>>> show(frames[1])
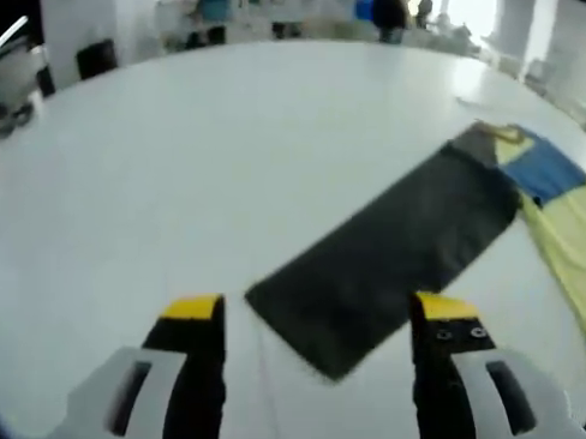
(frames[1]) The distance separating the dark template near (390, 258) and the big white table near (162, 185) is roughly 23.9 cm.
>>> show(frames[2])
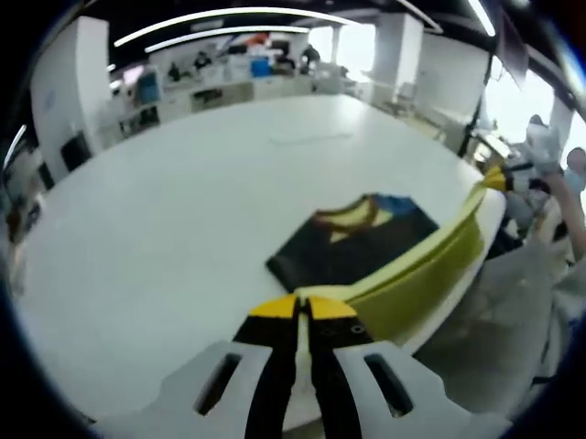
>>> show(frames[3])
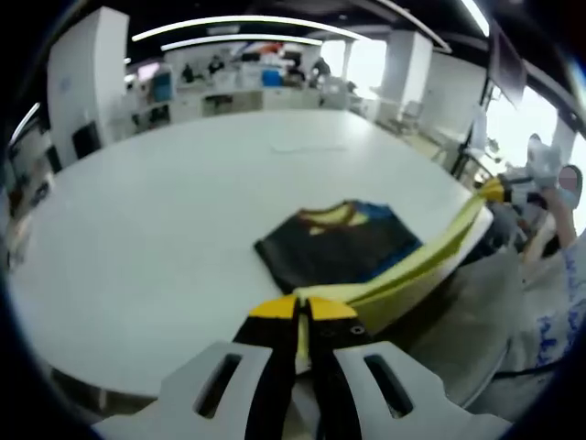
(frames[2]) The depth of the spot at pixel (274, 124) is 66.8 cm.
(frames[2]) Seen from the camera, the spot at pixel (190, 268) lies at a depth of 26.0 cm.
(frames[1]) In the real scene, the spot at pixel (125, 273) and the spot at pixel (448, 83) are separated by 75.6 cm, point to point.
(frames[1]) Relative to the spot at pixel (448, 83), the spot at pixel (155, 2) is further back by 129.0 cm.
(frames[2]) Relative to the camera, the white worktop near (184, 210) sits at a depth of 34.3 cm.
